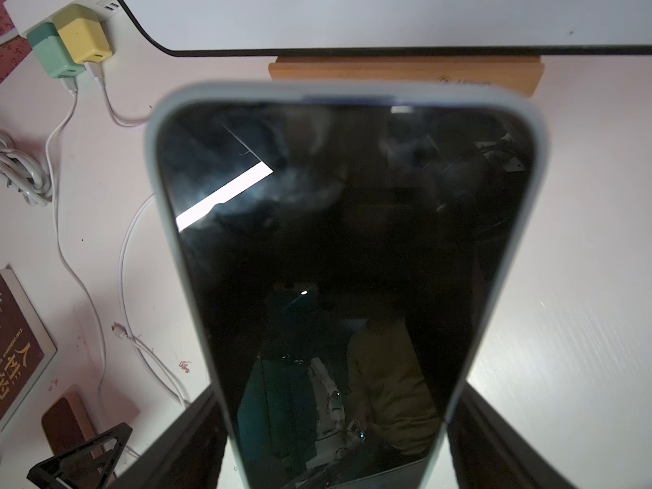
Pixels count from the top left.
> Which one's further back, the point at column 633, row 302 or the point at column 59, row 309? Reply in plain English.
The point at column 59, row 309 is further away.
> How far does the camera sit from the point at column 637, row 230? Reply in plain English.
Approximately 194 mm.
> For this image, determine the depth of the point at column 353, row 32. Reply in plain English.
Maybe 193 mm.
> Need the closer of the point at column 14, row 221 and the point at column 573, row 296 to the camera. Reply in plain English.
The point at column 573, row 296, by the look of it.
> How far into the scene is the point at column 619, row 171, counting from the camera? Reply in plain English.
Estimated at 197 mm.
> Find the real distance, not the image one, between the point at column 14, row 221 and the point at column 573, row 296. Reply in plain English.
roughly 695 mm
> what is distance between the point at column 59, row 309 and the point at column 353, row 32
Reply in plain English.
It's about 492 mm.
